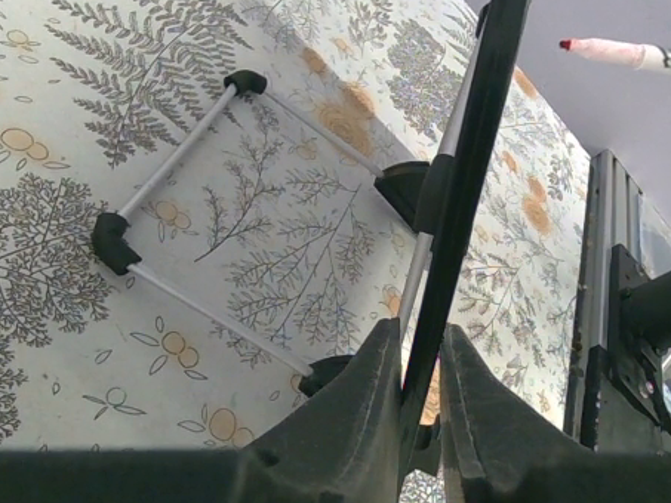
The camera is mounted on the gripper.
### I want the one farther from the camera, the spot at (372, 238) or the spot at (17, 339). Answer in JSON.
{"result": "spot at (372, 238)"}

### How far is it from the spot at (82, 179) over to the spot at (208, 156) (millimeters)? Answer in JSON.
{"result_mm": 67}

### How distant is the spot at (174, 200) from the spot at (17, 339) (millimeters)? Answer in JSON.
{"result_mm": 92}

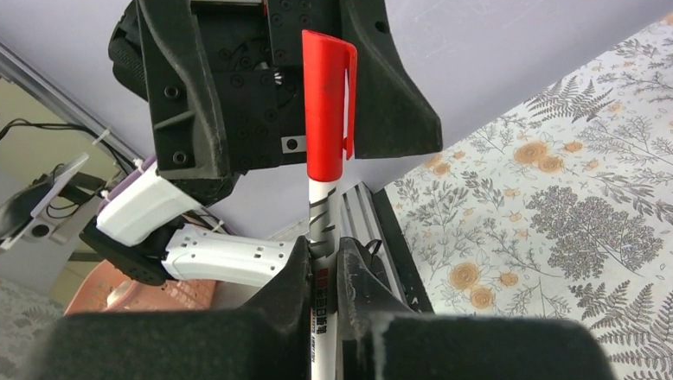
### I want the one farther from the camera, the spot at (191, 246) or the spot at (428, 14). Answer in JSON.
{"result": "spot at (428, 14)"}

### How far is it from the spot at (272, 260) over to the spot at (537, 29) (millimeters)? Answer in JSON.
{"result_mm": 569}

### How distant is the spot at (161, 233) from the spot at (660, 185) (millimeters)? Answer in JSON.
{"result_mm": 594}

